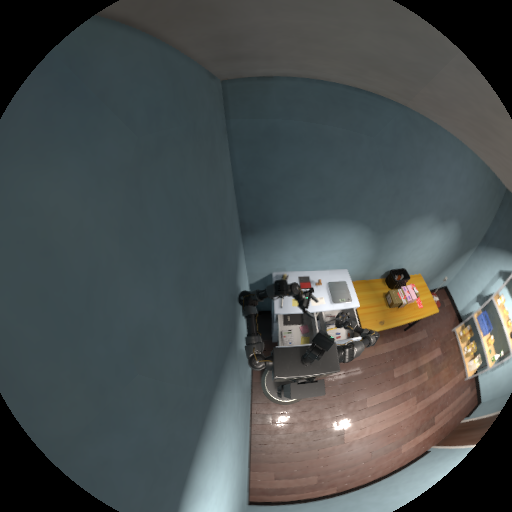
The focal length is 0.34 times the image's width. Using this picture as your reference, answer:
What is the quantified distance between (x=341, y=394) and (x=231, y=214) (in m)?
2.32

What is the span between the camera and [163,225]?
30.6 cm

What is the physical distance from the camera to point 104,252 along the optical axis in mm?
160

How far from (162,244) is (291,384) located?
2.827 feet

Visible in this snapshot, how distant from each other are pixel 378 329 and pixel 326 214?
1.26 metres

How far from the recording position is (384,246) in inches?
56.26

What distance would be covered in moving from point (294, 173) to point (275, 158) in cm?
15.8

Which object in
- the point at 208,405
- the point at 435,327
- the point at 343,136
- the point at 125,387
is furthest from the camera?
the point at 435,327

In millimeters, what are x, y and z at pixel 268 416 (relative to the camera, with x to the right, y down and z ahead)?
(143, 1842, 1406)

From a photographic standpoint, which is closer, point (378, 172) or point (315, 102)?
point (315, 102)

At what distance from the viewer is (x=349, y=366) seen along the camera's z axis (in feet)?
5.64

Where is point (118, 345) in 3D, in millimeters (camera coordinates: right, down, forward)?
(-185, 120, 162)

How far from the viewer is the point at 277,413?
1425 mm

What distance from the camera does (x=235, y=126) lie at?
80.7cm

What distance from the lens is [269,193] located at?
1129mm

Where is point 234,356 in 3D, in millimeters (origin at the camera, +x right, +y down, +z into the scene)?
(-127, 593, 911)

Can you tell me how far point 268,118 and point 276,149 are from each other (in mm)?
201

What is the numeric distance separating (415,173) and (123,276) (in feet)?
5.68

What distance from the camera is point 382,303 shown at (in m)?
1.53

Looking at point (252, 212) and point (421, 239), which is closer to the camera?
point (252, 212)

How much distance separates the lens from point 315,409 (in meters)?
1.40

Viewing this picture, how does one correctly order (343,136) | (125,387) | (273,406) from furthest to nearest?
(273,406) → (343,136) → (125,387)

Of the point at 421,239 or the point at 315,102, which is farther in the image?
the point at 421,239
